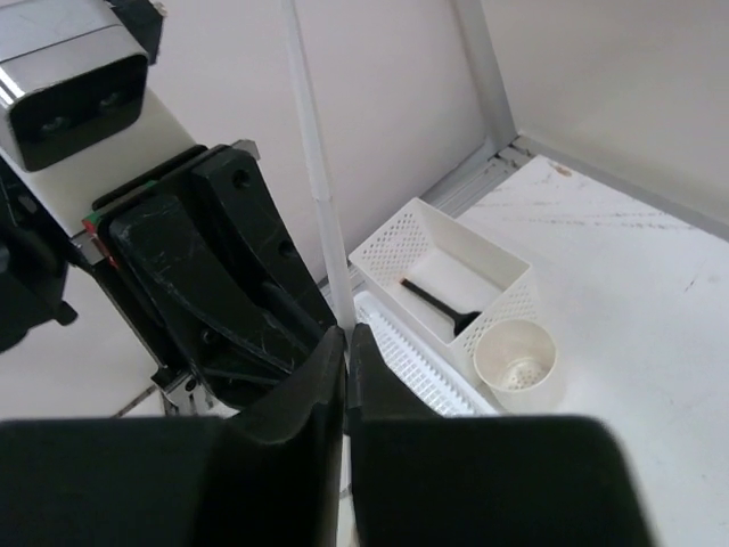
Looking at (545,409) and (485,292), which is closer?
(545,409)

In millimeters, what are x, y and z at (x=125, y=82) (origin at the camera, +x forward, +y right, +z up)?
(139, -75, 61)

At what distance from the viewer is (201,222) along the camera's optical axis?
0.17m

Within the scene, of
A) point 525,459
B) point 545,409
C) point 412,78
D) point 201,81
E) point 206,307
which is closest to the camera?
point 525,459

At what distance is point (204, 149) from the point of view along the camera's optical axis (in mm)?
182

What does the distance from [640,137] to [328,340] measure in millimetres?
552

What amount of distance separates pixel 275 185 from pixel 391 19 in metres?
0.29

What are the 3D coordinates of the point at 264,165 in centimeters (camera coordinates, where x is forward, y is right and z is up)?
(64.8, -14.7, 16.0)

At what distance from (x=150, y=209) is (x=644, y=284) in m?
0.50

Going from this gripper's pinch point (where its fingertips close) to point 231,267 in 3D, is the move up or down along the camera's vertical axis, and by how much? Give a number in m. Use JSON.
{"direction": "up", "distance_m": 0.023}

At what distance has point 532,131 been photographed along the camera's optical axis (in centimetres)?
70.9

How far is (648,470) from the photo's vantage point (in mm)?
385

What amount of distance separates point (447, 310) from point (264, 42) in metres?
0.41

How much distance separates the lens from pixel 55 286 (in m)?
0.23

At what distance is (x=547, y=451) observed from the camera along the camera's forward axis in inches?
1.25

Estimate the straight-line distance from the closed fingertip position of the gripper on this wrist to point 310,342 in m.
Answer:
0.04

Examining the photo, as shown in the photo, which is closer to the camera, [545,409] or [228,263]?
[228,263]

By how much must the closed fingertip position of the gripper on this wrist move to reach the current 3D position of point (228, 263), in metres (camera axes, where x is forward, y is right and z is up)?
(0.027, -0.049, 0.024)

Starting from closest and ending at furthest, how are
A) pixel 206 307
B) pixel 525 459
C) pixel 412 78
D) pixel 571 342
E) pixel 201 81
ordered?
pixel 525 459, pixel 206 307, pixel 571 342, pixel 201 81, pixel 412 78

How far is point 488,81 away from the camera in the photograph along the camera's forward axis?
28.91 inches

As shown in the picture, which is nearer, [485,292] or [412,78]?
[485,292]

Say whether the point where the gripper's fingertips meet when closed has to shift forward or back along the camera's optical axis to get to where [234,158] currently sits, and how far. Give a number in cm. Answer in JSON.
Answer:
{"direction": "forward", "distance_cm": 2.0}

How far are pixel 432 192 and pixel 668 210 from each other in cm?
37.8

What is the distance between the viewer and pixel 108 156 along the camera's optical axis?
16.4 centimetres

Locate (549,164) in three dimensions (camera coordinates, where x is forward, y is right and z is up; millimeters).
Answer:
(655, 267, 164)

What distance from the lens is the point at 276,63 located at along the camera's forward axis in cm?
58.3

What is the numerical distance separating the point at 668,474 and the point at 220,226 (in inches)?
16.41
